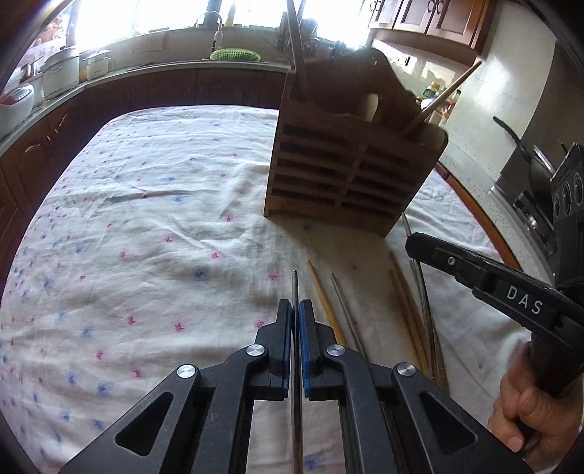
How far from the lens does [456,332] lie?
198mm

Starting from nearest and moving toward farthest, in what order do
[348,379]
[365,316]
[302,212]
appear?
1. [348,379]
2. [365,316]
3. [302,212]

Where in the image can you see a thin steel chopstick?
(295,284)

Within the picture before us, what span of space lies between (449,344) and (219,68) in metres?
1.400

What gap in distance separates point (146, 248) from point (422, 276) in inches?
11.86

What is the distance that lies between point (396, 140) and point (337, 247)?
12.4cm

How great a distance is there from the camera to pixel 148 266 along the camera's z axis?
0.556ft

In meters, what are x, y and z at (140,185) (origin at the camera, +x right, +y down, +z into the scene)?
(-0.195, -0.081, 0.227)

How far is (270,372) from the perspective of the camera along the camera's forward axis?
71 mm

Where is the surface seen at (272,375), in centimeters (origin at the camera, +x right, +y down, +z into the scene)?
(-0.8, 4.4, 7.0)

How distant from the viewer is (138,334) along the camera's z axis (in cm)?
13.2

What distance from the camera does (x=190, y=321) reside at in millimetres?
152

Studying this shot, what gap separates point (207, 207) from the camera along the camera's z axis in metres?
0.228

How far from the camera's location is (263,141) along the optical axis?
353mm

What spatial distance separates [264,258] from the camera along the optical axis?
20.5 centimetres

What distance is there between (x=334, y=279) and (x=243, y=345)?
10.3 centimetres

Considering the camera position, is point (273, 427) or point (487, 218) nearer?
point (273, 427)

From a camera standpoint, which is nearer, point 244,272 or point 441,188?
point 244,272
